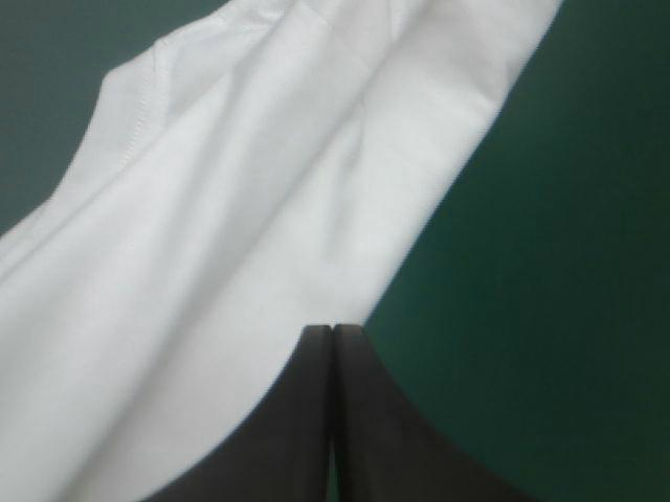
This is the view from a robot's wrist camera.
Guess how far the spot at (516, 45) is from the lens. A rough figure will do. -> Along the camera's viewing axis, the spot at (516, 45) is 32 centimeters out.
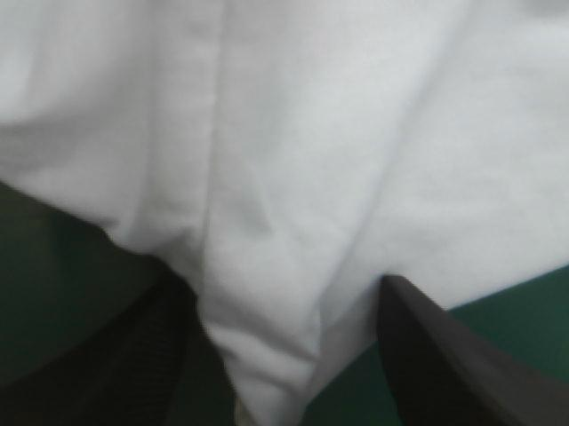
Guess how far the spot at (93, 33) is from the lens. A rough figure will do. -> Along the camera's viewing axis, the spot at (93, 33) is 8 centimeters out.
